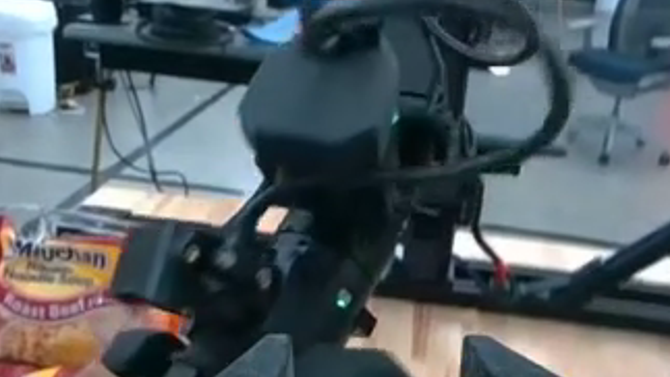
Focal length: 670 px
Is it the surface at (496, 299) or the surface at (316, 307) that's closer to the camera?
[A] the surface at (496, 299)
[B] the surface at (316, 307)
B
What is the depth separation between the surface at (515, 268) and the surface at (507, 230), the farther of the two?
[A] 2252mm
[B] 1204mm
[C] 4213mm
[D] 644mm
A
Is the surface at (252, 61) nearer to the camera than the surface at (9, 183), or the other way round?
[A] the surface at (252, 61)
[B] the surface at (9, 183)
A
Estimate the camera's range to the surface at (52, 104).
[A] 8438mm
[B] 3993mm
B
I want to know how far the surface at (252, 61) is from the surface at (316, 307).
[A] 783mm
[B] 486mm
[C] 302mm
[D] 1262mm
A
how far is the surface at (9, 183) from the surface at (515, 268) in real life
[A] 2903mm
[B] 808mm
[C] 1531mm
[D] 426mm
A
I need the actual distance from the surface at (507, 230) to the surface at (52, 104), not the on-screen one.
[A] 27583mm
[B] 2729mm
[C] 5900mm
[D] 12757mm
B
